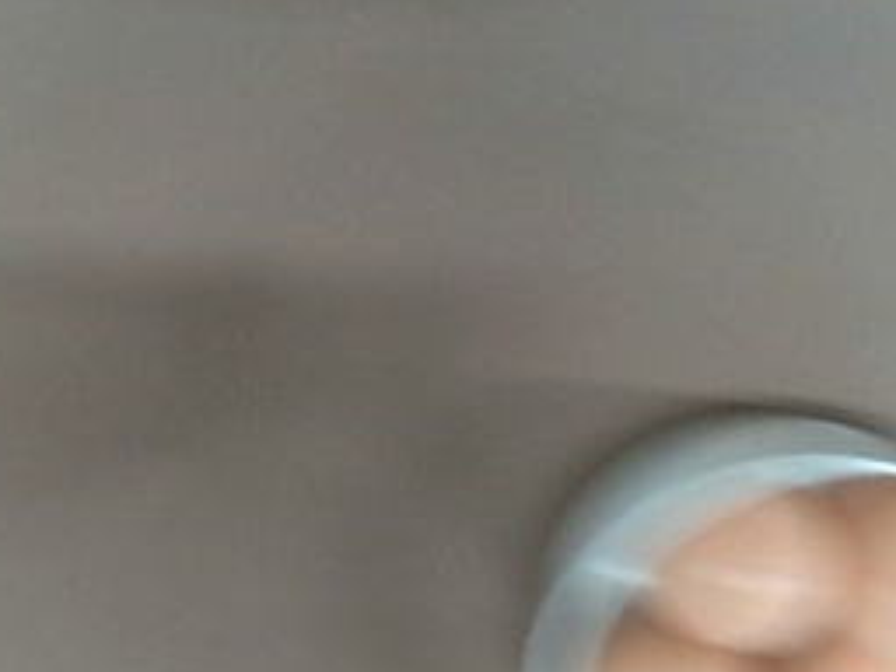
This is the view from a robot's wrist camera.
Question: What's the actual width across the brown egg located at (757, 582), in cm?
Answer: 4.3cm

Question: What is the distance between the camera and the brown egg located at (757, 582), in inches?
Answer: 11.9in

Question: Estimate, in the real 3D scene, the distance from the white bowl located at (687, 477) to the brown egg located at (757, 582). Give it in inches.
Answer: 1.2in

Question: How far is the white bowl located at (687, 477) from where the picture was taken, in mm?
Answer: 321mm

